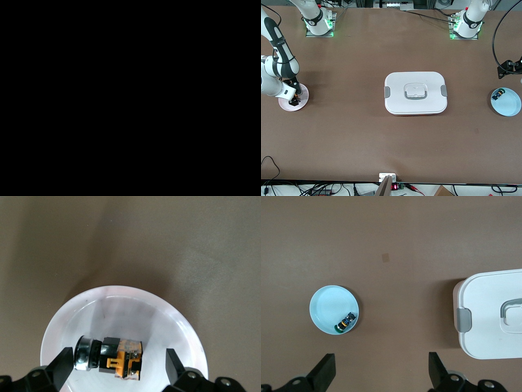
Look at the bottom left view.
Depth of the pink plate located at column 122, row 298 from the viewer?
176 mm
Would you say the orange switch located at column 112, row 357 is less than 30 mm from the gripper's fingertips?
Yes
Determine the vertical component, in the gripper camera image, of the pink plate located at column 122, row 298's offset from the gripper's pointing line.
Up by 53 mm
